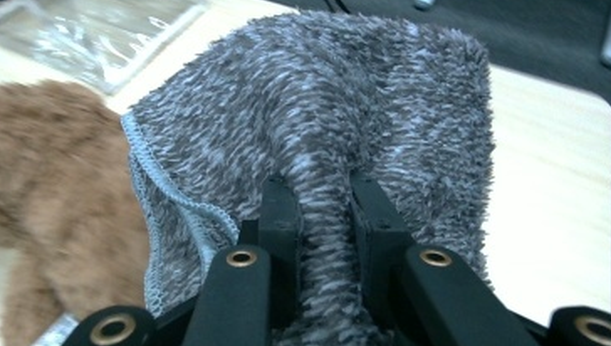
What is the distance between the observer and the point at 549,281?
1.013 ft

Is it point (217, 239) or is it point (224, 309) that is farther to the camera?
point (217, 239)

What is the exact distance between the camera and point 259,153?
10.5 cm

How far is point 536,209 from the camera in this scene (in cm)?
34.7

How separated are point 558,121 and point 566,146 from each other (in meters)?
0.036

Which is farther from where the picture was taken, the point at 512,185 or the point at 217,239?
the point at 512,185

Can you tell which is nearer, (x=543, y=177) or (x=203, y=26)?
(x=543, y=177)

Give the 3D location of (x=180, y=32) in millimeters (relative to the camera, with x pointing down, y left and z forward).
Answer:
(-188, 168, 480)

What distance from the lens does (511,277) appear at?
0.309 metres

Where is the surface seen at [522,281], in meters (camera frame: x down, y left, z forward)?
(0.089, -0.178, 0.308)

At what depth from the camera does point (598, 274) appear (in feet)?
1.031

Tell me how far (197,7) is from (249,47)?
44.5 cm

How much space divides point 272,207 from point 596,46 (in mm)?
1936

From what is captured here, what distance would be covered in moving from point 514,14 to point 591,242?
1648 millimetres

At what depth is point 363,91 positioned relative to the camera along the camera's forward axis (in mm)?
126

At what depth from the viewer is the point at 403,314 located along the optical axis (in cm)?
7.2

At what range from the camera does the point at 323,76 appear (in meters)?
0.107

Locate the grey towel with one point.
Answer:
(326,126)
